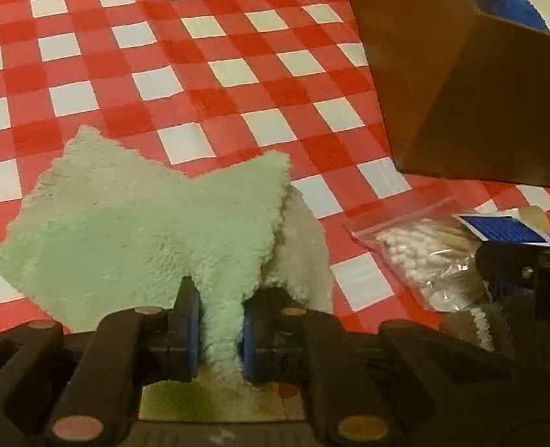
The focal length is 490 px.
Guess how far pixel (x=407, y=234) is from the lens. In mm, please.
It's roughly 254 mm from the lens.
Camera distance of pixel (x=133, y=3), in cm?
That's 34.3 cm.
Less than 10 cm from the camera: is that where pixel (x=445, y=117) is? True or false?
False
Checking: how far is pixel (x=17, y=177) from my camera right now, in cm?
It's 23.4 cm away.
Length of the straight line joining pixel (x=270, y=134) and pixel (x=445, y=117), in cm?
~10.6 cm
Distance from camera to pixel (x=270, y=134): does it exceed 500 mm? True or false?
False
